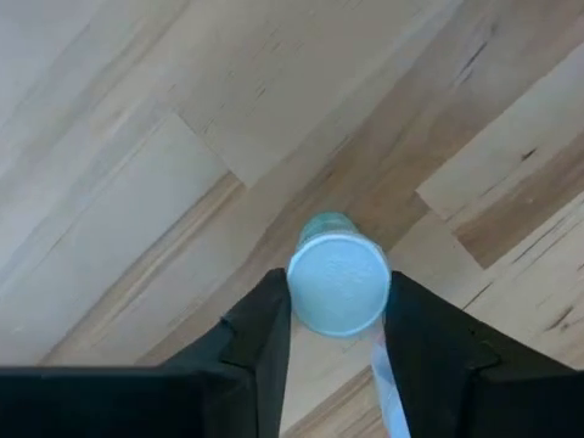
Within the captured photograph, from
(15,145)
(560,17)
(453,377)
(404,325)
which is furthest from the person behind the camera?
(15,145)

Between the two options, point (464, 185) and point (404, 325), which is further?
point (464, 185)

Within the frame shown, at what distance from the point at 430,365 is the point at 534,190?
11.1 centimetres

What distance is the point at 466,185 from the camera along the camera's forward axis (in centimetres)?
15.2

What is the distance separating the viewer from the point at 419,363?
0.253ft

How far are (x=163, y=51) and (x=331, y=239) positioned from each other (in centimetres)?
10.6

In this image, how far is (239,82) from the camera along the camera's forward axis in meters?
0.152

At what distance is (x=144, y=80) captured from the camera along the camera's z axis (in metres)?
0.155

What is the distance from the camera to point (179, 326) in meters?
0.172

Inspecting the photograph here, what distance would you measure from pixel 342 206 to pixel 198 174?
2.31 inches

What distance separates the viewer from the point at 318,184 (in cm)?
15.6

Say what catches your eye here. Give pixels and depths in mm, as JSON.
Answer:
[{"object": "white cap", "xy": [337, 282], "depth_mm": 98}]

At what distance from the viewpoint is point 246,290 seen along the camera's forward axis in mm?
167

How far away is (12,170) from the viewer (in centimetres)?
16.6

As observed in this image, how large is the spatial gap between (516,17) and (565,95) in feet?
0.112

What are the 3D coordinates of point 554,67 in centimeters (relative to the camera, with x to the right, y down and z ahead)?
(9.7, -5.6, 14.2)

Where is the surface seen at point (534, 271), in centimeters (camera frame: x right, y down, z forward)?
(9.9, 2.2, 15.5)

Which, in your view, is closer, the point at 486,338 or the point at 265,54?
the point at 486,338
